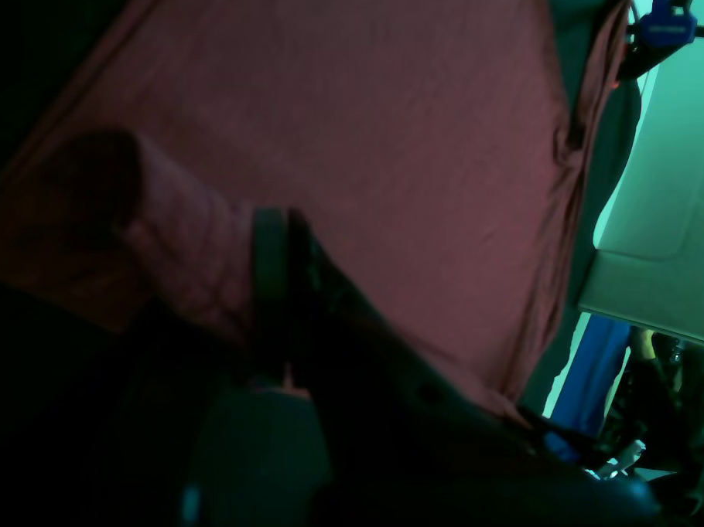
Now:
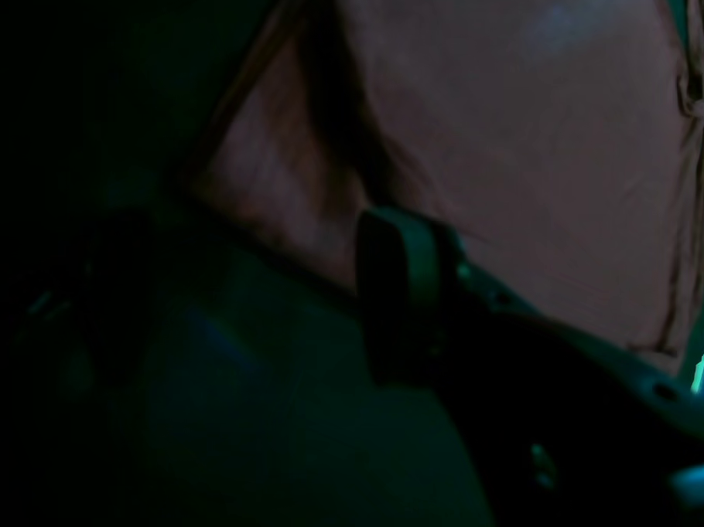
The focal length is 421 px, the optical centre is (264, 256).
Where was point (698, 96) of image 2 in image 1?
[578, 146]
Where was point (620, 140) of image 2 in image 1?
[486, 187]
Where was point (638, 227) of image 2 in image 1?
[496, 265]
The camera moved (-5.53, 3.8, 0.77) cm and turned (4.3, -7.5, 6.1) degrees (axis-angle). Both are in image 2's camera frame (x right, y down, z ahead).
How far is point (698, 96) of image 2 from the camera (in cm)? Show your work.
Match in image 1: (578, 146)
Lens distortion: too large to triangulate
Depth by eye: about 45.6 cm
